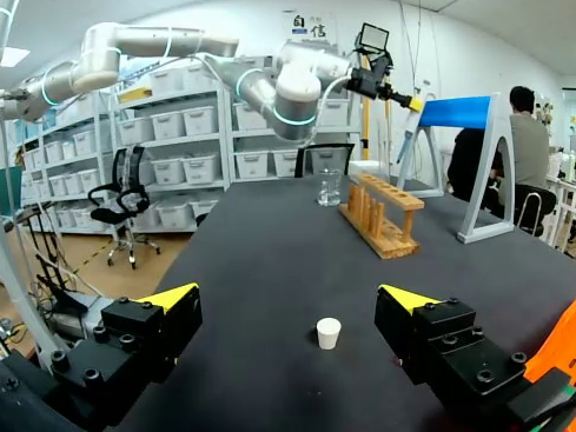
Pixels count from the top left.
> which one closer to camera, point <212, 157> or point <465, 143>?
point <465, 143>
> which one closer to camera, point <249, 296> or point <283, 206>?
point <249, 296>
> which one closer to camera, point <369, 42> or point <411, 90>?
point <369, 42>
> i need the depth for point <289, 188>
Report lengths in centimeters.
81cm
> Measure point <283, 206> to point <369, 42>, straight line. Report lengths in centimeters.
178cm
